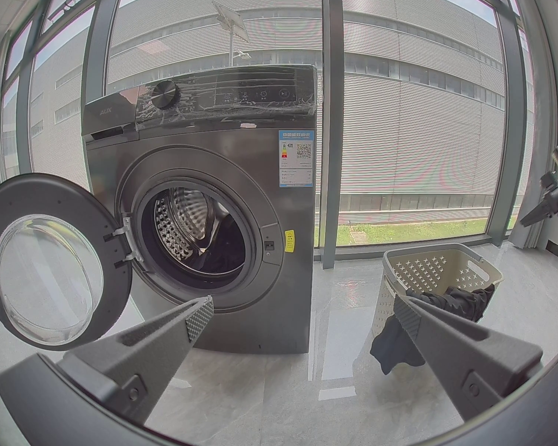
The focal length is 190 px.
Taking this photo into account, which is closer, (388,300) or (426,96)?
(388,300)

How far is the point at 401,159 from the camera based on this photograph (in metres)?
0.921

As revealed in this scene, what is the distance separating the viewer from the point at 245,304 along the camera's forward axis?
517 mm

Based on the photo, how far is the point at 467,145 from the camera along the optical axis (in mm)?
842

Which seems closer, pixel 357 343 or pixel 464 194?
pixel 357 343

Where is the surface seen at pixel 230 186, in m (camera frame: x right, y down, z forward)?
(-0.101, -0.074, 0.391)

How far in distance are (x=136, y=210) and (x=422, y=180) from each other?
4.473 ft

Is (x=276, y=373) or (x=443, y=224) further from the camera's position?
(x=443, y=224)

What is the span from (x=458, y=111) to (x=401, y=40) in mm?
569

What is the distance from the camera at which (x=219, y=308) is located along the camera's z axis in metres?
0.533

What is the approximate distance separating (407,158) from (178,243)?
1196mm

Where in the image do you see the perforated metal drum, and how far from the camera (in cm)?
(180,215), 64.9 cm

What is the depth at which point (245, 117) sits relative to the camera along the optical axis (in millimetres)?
320

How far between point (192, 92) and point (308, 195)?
0.308 meters

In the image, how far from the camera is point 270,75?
0.290 meters

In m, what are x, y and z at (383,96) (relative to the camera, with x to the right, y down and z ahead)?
(0.543, -0.659, 0.788)

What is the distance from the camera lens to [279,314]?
52.3 cm

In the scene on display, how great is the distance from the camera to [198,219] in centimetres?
73.3
